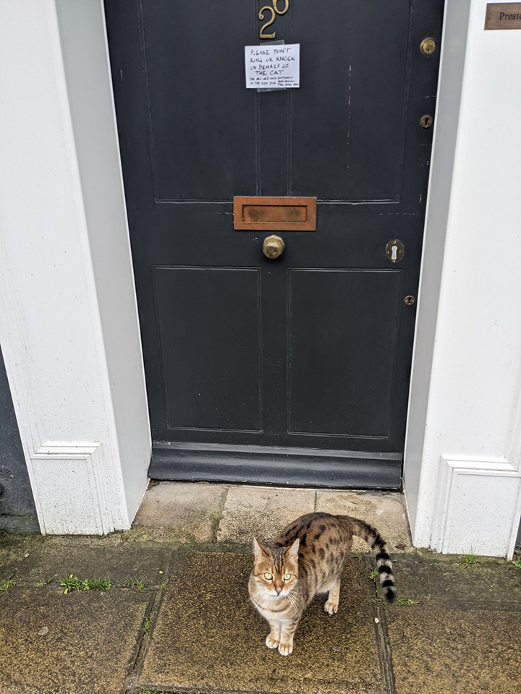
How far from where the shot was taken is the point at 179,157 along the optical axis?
2848mm

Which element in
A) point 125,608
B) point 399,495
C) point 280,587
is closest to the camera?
point 280,587

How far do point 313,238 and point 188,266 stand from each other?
2.44ft

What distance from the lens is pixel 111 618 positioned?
258cm

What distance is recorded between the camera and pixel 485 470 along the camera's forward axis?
8.80 ft

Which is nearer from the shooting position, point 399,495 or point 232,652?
point 232,652

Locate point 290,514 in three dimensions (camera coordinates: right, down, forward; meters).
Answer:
(0.18, 1.00, 3.16)

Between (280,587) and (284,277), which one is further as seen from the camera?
(284,277)

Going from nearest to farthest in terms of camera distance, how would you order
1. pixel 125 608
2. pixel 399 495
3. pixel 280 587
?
pixel 280 587 → pixel 125 608 → pixel 399 495

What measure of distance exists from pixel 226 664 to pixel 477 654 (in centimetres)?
112

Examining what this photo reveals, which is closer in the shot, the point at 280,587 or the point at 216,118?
the point at 280,587

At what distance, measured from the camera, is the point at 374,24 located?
253 centimetres

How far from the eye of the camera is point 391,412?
3.23 meters

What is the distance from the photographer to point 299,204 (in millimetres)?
2854

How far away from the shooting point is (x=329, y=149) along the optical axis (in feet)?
9.00

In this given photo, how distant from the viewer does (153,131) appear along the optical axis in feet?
9.23

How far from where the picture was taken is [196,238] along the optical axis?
300cm

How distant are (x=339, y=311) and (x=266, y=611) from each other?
1.62 m

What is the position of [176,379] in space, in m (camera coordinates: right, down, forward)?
(-0.53, 0.21, 3.33)

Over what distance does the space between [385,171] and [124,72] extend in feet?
4.75

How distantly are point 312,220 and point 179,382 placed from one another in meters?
1.30

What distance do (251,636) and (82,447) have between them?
130cm

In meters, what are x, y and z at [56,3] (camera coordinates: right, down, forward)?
(-0.85, -1.43, 2.19)
